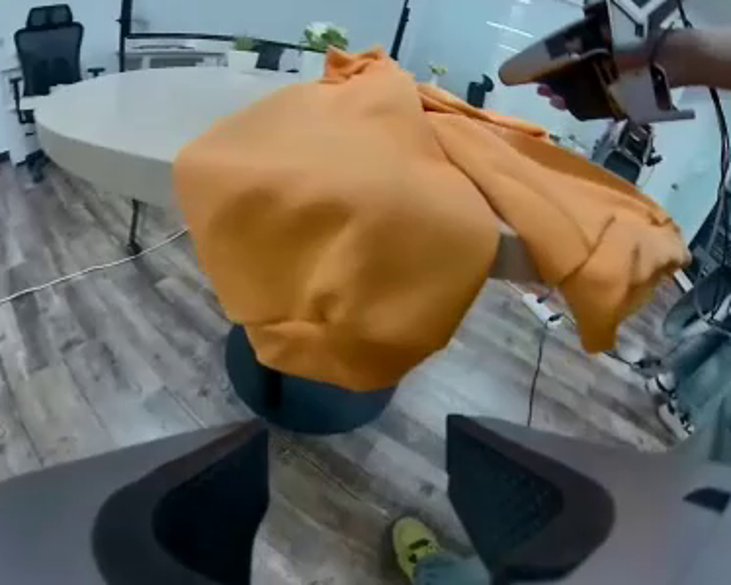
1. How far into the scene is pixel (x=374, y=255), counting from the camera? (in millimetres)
107 mm
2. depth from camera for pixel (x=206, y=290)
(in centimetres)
103.5 cm
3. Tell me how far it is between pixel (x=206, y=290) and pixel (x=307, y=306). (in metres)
1.085 m
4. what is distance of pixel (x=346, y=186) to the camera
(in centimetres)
10.4 cm
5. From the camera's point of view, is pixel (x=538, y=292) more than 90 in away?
no
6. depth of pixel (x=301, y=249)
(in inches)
4.4 in
